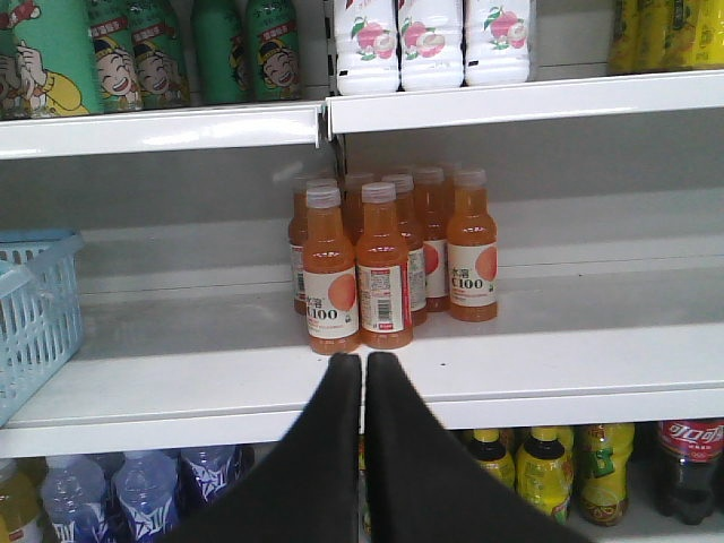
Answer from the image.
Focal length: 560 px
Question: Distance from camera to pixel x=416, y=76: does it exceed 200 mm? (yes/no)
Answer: Yes.

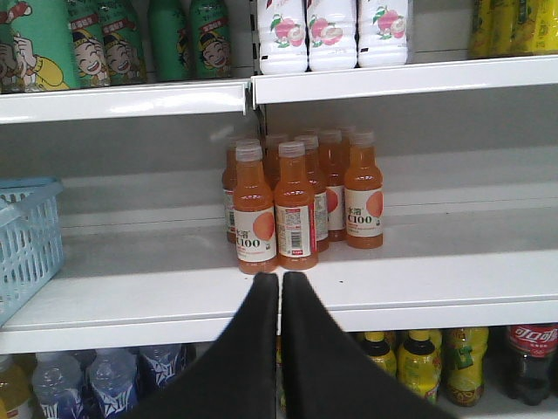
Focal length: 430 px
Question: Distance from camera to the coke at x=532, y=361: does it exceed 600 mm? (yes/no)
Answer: Yes.

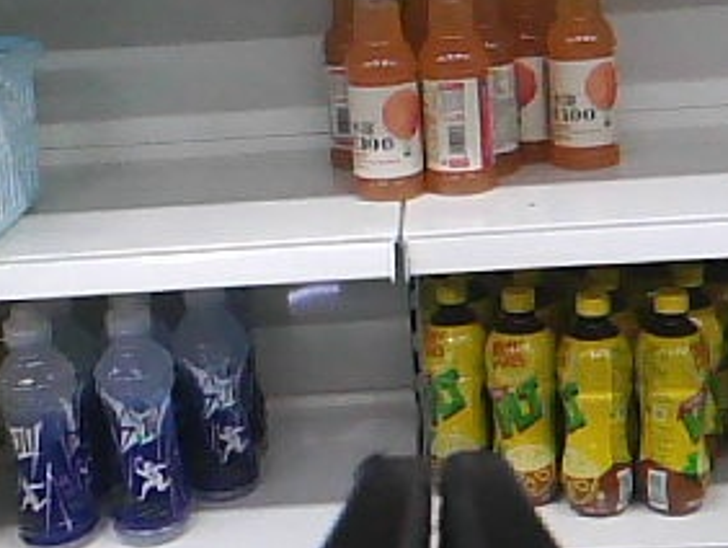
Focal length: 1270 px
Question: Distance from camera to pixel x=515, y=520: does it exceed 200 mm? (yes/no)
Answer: No.

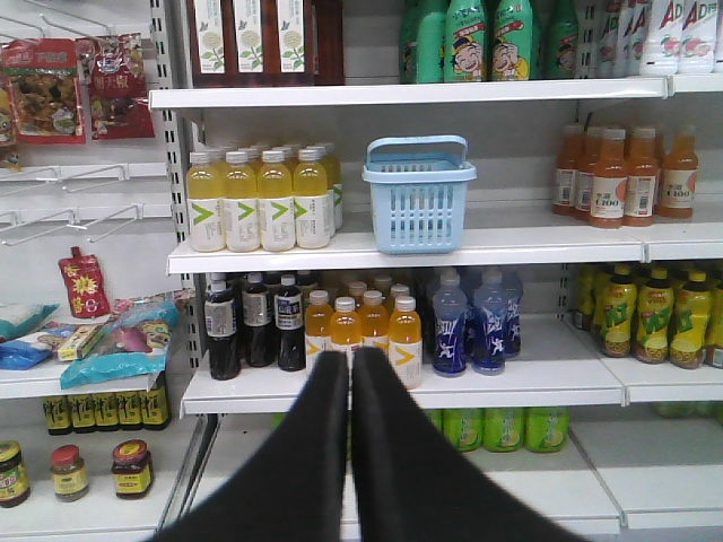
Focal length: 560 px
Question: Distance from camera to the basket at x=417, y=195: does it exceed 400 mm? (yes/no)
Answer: Yes.

